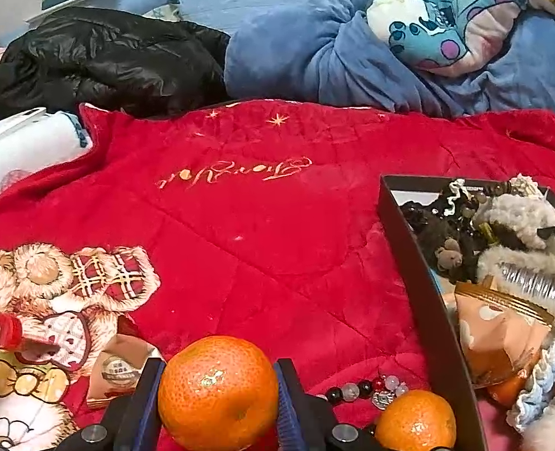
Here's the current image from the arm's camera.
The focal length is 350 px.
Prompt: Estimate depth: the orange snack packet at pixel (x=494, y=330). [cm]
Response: 12.4 centimetres

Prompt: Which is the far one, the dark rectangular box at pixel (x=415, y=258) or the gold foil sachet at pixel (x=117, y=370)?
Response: The dark rectangular box

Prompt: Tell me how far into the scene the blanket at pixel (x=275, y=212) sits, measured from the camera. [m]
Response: 0.328 metres

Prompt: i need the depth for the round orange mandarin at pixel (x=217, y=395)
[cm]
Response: 8.7 centimetres

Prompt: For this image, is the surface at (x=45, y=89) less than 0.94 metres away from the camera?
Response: Yes

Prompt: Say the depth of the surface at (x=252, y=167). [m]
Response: 0.426 metres

